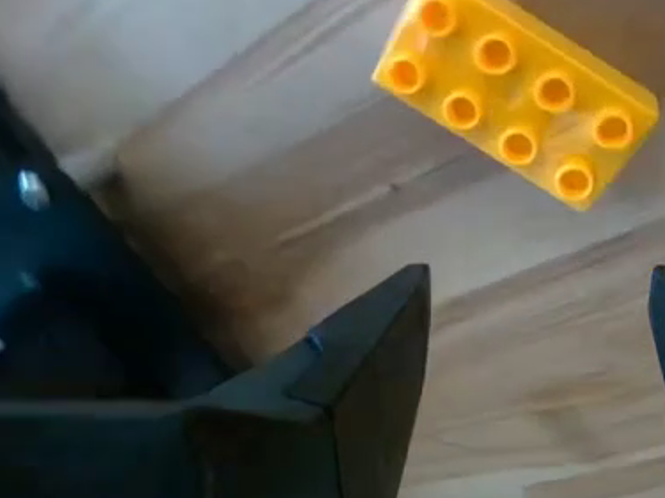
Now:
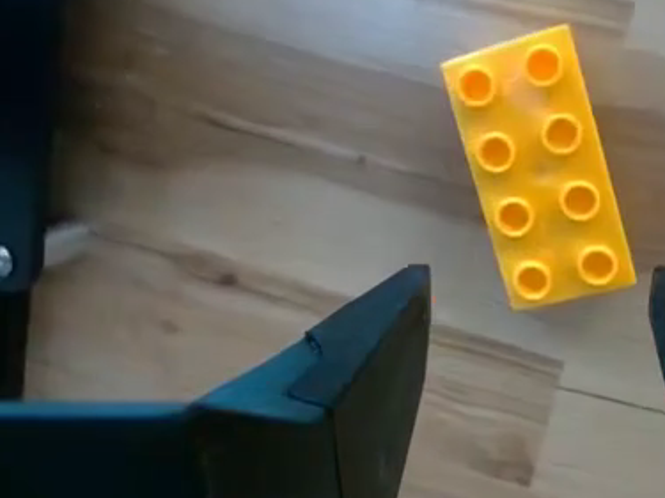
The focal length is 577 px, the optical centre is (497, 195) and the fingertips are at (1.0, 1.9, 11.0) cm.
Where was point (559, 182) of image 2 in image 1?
[528, 91]
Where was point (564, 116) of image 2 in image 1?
[485, 40]
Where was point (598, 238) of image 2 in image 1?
[596, 107]
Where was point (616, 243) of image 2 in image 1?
[613, 99]
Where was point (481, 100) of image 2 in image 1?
[418, 81]
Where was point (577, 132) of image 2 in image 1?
[505, 43]
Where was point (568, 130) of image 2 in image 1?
[499, 47]
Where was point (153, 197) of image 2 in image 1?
[297, 321]
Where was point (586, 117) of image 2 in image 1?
[504, 24]
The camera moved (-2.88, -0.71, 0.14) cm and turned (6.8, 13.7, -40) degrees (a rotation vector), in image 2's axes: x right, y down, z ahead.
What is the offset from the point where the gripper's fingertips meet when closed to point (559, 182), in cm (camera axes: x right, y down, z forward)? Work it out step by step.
In image 1: (528, 91)
Lens distortion: small
Corrected for the turn = (528, 91) rotated by (-6.8, -13.7, 40) degrees = (437, 153)
Parallax in x = 437 - 559 = -122 px
Pixels from centre = 437 - 497 = -60 px
Depth = (focal length · move right - pixels from centre · move ahead) / parallax = (577 · (-2.88) - (-60) · 0.14) / (-122) = (-1661.76 - (-8.4)) / (-122) = -1653.36 / (-122) = 13.6 cm
Right of the camera = (x - centre x) · depth / focal length = (559 - 497) · 13.6 / 577 = 1.5 cm
Down from the camera = (y - centre y) · depth / focal length = (182 - 195) · 13.6 / 577 = -0.3 cm
From the fingertips = (right, down, depth) - fingertips = (1.5, -0.3, 13.6) - (1.0, 1.9, 11.0) = (0.5, -2.2, 2.6) cm
Between the fingers? no
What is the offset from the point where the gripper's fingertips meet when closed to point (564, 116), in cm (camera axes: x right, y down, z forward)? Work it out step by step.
In image 1: (485, 40)
Lens distortion: small
Corrected for the turn = (485, 40) rotated by (-6.8, -13.7, 40) degrees = (437, 87)
Parallax in x = 437 - 564 = -127 px
Pixels from centre = 437 - 497 = -60 px
Depth = (focal length · move right - pixels from centre · move ahead) / parallax = (577 · (-2.88) - (-60) · 0.14) / (-127) = (-1661.76 - (-8.4)) / (-127) = -1653.36 / (-127) = 13.0 cm
Right of the camera = (x - centre x) · depth / focal length = (564 - 497) · 13.0 / 577 = 1.5 cm
Down from the camera = (y - centre y) · depth / focal length = (116 - 195) · 13.0 / 577 = -1.8 cm
From the fingertips = (right, down, depth) - fingertips = (1.5, -1.8, 13.0) - (1.0, 1.9, 11.0) = (0.5, -3.7, 2.0) cm
Between the fingers? no
